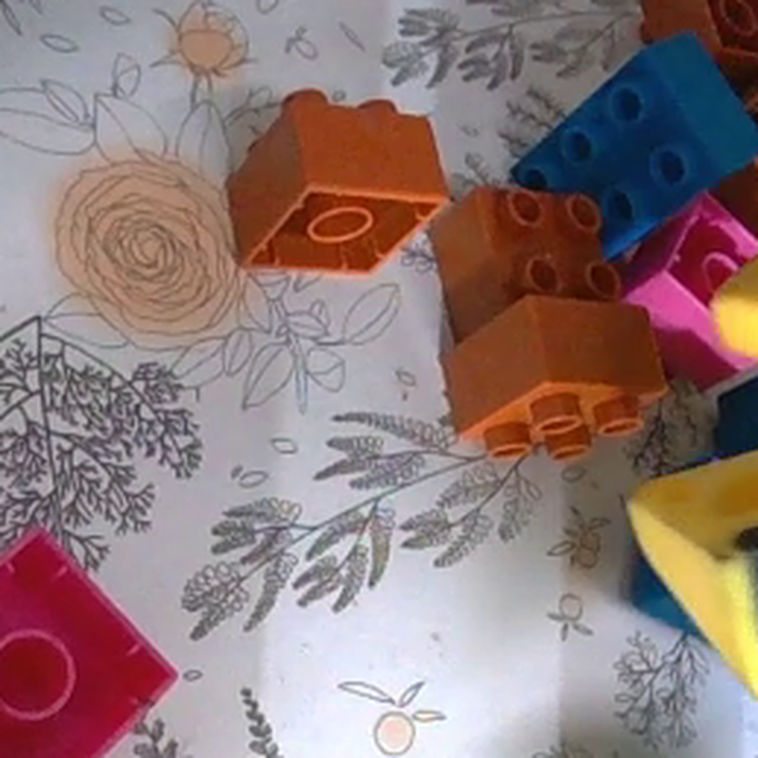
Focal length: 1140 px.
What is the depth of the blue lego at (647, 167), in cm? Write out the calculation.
Actual span ≈ 3.1 cm
Edges: (595, 94), (678, 211)
Span in pixels = √((678 − 595)² + (211 − 94)²) = 143 px
Depth = focal length × actual span ÷ span in pixels = 1140 × 3.1 ÷ 143 = 24.7 cm
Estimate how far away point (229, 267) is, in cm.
23.0
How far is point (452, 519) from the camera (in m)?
0.233
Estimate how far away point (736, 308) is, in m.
0.240
